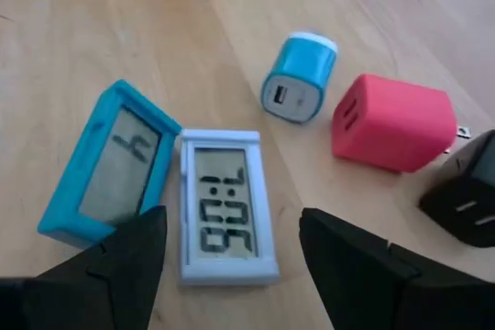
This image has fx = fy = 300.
Operator: Swinging the camera left or right: which one points it more at the teal clock?
Robot: left
Operator: To move the pink-red plug seen at (392,123) onto the spot of the teal clock by the shortest path, which way does it go in the image, left or right?
Robot: left
Operator: Which way should the pink-red plug seen at (392,123) slide to reach the nearer side edge of the photo, right or left?
Robot: right
